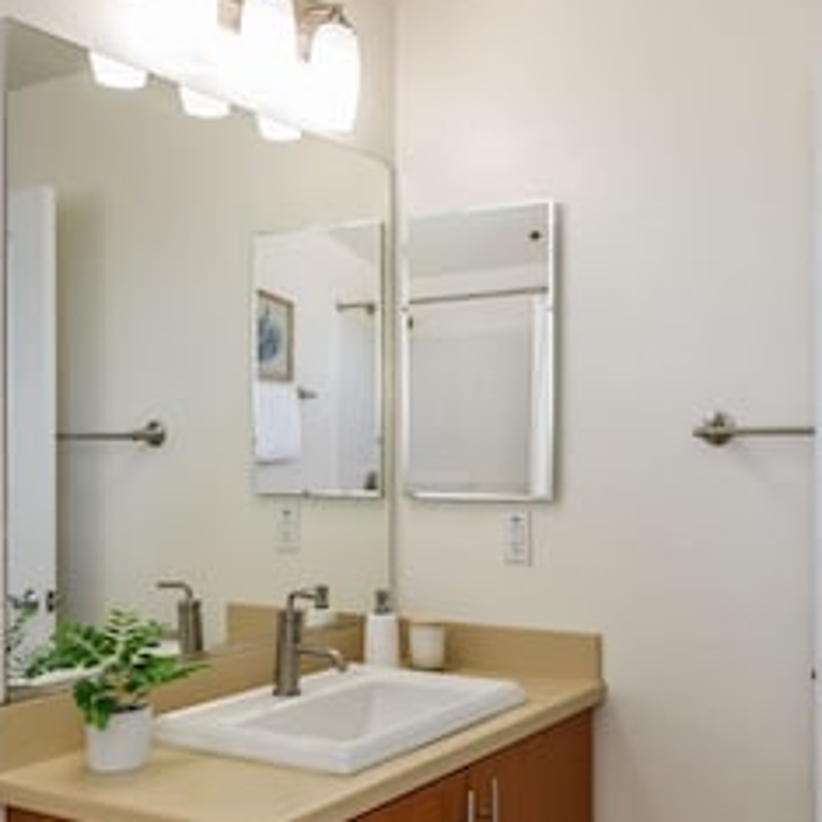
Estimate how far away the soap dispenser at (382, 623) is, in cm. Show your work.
Endpoints: (382, 588), (382, 668)
True size ≈ 17.6 cm
Apparent size = 668 − 588 = 80 px
Focal length ≈ 1160 px
Distance = focal length × true size / apparent size = 1160 × 17.6 / 80 = 255.2 cm
